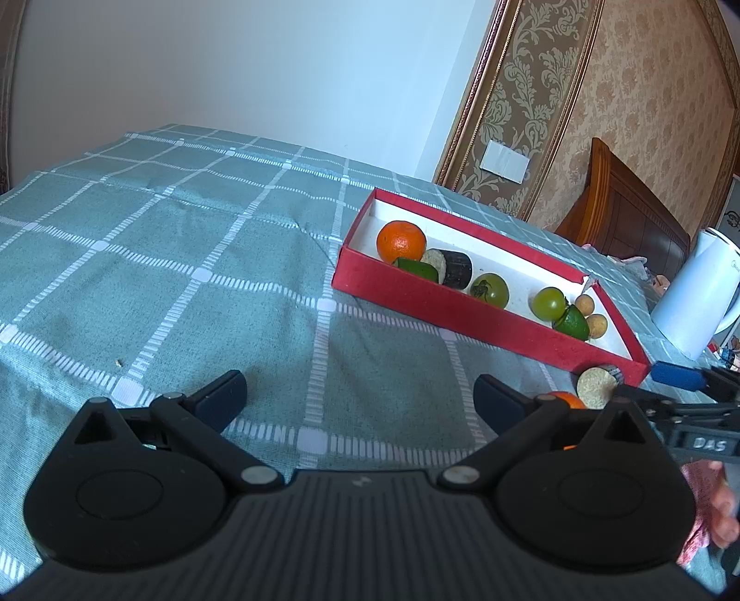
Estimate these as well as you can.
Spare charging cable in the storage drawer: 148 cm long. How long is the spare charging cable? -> 148 cm
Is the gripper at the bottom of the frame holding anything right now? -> No, its jaws are open with nothing held between them.
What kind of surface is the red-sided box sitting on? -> A checked cloth
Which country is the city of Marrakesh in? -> Morocco
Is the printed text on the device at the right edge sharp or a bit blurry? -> A bit blurry
From the viewpoint of this shot, is the wooden headboard located at (624, 217) under 200 cm away? -> Yes
